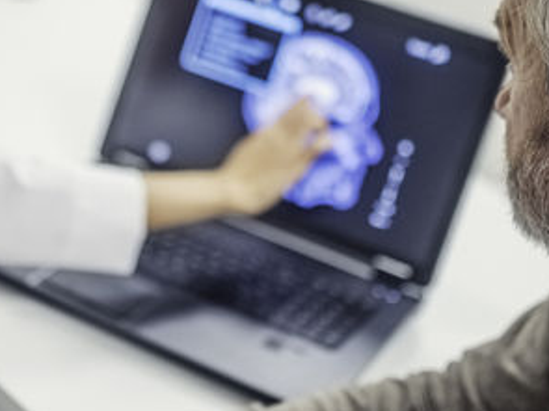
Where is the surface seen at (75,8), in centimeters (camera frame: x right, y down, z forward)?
(-34, -33, 190)

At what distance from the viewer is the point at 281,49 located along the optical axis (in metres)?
1.30

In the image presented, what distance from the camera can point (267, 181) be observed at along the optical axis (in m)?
1.25

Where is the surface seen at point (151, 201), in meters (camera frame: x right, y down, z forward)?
(-0.13, 0.00, 1.20)

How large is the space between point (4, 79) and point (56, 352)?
2.04 feet

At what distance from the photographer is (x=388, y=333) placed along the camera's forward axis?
1.19m

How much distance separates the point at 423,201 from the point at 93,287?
37 cm

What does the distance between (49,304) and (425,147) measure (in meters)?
0.43

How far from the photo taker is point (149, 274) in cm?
122

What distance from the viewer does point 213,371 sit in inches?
42.6

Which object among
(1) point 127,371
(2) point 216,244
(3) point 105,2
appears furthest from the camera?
(3) point 105,2

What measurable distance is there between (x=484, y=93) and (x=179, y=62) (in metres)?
0.37

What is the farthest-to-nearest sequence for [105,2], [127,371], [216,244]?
[105,2], [216,244], [127,371]

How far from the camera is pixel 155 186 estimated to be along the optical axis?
3.94 feet

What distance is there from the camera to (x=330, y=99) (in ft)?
4.19

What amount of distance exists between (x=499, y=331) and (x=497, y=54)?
0.30m

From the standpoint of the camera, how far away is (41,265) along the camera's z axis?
118cm

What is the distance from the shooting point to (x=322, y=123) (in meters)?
1.26

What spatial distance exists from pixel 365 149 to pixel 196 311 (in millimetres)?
268

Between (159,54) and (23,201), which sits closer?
(23,201)

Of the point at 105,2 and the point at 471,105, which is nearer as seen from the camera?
the point at 471,105

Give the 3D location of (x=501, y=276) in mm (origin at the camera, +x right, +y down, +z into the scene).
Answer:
(269, 83, 1369)

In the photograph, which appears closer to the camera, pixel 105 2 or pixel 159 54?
pixel 159 54
